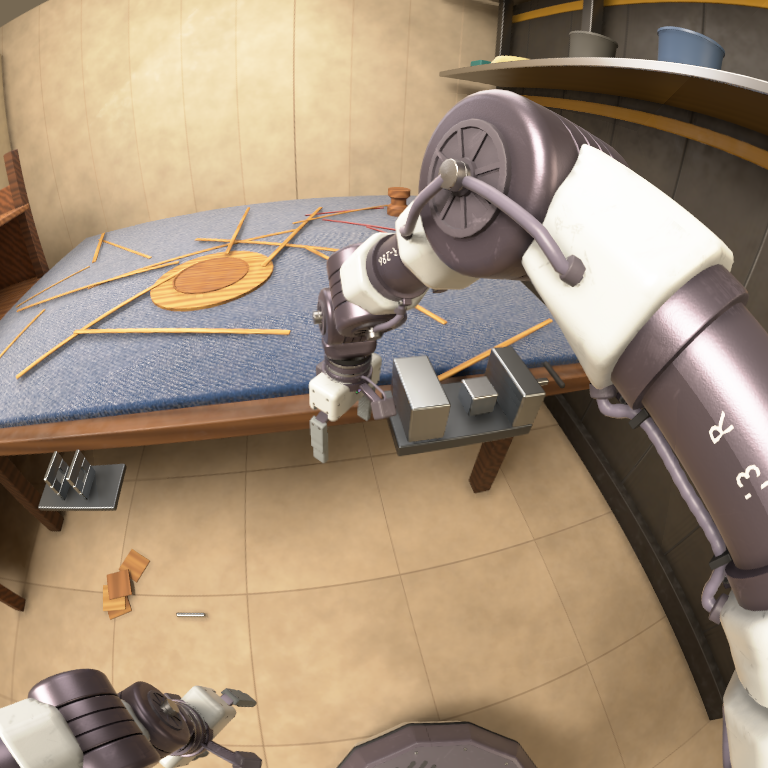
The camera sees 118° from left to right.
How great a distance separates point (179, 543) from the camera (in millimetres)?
1110

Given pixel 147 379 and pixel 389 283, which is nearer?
pixel 389 283

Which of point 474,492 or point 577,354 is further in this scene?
point 474,492

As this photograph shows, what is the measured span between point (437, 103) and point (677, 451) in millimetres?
2247

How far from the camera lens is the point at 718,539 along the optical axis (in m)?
0.095

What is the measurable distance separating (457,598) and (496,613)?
0.138 m

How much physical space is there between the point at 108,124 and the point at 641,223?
2.414m

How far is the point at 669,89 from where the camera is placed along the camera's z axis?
1.752 feet

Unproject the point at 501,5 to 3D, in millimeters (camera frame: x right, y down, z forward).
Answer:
(610, -1964, 1154)

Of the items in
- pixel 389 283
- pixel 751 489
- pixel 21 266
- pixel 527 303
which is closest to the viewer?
pixel 751 489

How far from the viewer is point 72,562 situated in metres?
0.958

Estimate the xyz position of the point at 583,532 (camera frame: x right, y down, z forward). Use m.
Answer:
(0.756, 0.563, 1.202)

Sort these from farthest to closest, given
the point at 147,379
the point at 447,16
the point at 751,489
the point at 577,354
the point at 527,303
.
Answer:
the point at 447,16, the point at 527,303, the point at 147,379, the point at 577,354, the point at 751,489

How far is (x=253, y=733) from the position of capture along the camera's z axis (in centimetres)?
67.3

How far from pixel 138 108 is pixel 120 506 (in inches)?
77.97

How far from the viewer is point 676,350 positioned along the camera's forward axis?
0.306ft

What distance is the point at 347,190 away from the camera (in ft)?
6.383

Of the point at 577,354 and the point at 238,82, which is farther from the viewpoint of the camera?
the point at 238,82

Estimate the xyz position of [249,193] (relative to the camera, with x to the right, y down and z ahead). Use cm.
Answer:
(-75.6, -107.1, 182.4)

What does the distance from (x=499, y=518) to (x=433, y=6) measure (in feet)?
8.261

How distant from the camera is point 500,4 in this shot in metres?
1.157

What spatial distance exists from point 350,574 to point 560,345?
924 mm

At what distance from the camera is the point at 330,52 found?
1.383 m
